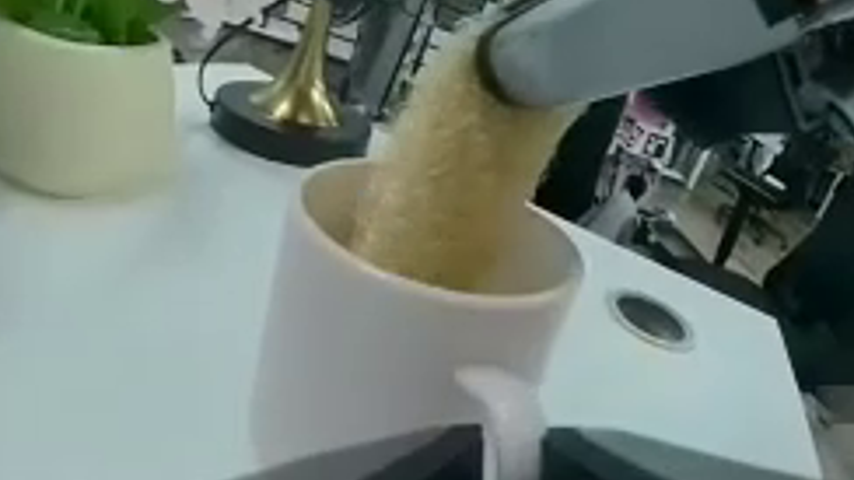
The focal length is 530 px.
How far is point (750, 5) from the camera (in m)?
0.112
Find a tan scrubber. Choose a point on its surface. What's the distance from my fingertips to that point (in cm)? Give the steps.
Where the fingertips would meet: at (537, 410), depth ≈ 11.0 cm
Tan scrubber: at (463, 162), depth ≈ 14.1 cm
Ahead = object depth - fingertip depth = 14.1 - 11.0 = 3.1 cm
Right of the fingertips ≈ -1.8 cm
Down from the fingertips ≈ -5.4 cm
Straight-line distance = √(ahead² + right² + down²) = √(3.1² + (-1.8)² + (-5.4)²) = 6.5 cm
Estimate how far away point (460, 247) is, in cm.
14.5
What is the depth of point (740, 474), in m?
0.077
